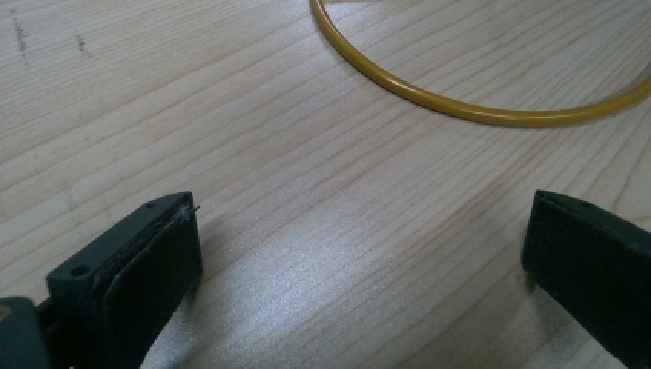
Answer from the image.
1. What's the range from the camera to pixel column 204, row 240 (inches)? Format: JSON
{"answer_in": 4.5}
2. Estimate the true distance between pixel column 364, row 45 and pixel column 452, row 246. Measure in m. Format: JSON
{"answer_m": 0.097}
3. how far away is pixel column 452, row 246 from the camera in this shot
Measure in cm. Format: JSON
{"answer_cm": 11.4}
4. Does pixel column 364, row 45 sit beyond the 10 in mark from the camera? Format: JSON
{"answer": false}
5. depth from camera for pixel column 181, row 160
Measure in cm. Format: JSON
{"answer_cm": 12.9}
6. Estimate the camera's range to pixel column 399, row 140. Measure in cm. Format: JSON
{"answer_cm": 13.1}
